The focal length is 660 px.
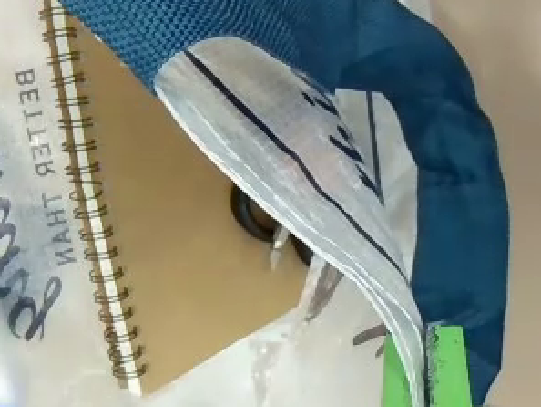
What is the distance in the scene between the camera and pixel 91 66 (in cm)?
25.3

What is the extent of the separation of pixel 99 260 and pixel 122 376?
0.188ft

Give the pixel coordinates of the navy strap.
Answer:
[347,44]

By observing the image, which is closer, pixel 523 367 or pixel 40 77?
pixel 40 77

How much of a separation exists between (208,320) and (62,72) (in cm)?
13.5

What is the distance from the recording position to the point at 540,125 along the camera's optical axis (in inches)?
12.59

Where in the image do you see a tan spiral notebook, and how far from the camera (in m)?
[155, 229], 0.285 m

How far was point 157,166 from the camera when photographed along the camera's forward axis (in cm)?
28.2

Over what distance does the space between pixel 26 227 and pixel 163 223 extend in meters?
0.060

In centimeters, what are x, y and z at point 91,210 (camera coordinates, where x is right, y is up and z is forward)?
(-7.3, -0.3, 26.2)

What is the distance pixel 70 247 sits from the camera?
0.905 feet

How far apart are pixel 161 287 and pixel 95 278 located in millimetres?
31

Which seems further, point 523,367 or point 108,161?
point 523,367

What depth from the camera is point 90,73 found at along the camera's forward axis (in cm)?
25.2

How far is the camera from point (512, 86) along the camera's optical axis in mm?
319

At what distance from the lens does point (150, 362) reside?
0.287 meters

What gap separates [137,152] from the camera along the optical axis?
10.77 inches

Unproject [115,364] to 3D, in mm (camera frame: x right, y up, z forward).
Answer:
(-70, -71, 283)
